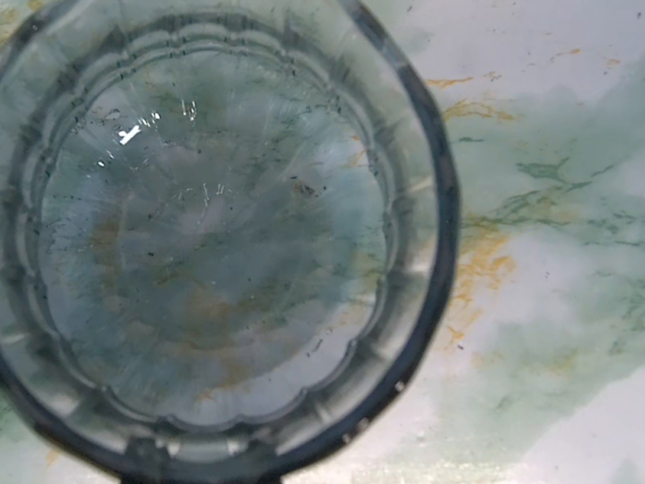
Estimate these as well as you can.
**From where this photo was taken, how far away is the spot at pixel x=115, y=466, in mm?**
approx. 77 millimetres

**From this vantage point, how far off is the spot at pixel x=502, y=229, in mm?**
approx. 186 millimetres

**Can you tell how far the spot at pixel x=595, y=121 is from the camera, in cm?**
approx. 19.2 centimetres

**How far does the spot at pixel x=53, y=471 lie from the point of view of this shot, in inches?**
approx. 6.3 inches

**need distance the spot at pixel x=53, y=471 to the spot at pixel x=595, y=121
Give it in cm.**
approx. 20.6 centimetres

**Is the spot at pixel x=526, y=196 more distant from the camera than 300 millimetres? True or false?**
false

